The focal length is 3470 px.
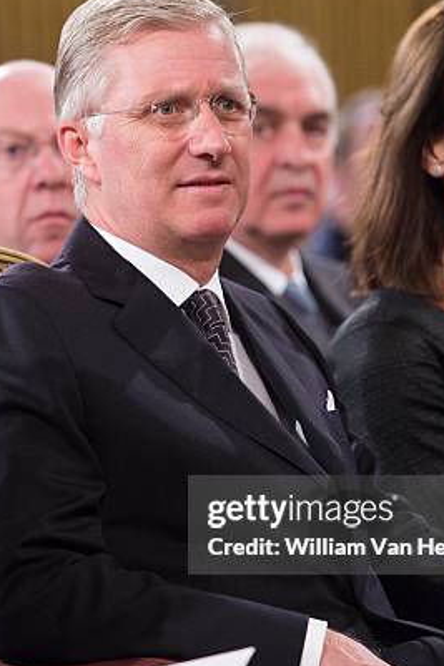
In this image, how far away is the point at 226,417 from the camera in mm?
4668

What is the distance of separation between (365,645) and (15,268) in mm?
716

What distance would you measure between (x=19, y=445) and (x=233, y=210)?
739 millimetres

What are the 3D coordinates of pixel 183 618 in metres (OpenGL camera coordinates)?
(-0.05, -0.36, -4.31)

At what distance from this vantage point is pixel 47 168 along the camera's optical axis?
7.58m

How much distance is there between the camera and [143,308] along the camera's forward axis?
471 centimetres

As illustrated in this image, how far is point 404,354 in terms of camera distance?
582cm

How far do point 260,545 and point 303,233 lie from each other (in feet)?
12.7

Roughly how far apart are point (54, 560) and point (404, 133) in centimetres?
218

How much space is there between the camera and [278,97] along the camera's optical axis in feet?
28.0

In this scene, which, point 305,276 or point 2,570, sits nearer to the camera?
point 2,570

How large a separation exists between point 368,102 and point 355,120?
0.12 meters

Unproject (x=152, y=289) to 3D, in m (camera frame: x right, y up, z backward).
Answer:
(-0.10, 0.06, -4.77)

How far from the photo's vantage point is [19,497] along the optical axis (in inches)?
169

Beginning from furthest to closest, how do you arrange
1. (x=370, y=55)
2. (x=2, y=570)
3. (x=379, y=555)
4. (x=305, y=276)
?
(x=370, y=55), (x=305, y=276), (x=379, y=555), (x=2, y=570)

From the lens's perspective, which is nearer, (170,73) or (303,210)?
(170,73)

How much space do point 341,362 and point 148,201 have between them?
1.10 meters

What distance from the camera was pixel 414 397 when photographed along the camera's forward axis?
225 inches

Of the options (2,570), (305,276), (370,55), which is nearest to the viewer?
(2,570)

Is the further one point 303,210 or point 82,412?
point 303,210

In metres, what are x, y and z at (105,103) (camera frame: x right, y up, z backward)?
(-0.16, 0.32, -4.84)

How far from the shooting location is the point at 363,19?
1546 cm

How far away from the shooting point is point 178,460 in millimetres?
4563
